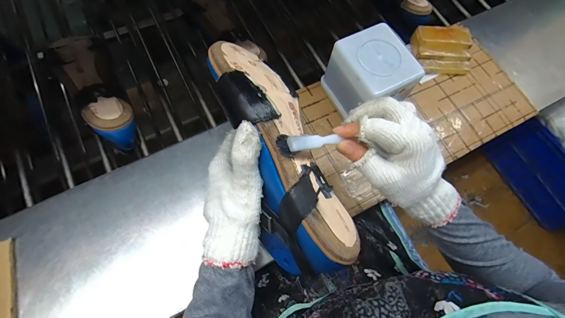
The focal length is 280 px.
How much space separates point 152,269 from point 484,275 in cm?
42.1

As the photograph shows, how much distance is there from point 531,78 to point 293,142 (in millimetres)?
584

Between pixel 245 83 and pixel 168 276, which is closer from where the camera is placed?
pixel 245 83

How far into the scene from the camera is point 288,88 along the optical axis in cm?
29.9

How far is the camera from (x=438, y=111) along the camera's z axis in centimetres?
50.4

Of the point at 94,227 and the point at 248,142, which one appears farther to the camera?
the point at 94,227

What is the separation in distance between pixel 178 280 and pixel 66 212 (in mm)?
199

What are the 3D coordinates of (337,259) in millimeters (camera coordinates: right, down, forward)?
(49, 88, 246)

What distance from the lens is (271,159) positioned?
252 millimetres

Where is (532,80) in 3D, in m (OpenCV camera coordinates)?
(0.488, -0.154, 0.543)

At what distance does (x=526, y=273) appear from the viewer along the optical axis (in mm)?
315

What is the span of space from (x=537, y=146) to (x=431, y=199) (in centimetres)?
121.3

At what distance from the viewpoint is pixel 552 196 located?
3.805 ft

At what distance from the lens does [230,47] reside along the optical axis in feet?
1.00

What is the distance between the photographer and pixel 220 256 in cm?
26.0

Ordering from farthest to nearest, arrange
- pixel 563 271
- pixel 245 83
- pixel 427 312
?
pixel 563 271
pixel 245 83
pixel 427 312

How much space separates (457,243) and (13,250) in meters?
0.58

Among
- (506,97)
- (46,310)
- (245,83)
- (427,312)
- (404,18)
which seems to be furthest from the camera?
(404,18)

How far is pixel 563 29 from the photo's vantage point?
0.62 meters

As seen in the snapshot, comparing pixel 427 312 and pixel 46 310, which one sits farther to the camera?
pixel 46 310

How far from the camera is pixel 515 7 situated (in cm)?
64.0

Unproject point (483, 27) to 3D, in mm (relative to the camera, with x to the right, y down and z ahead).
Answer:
(422, -277, 586)

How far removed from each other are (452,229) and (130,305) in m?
0.41
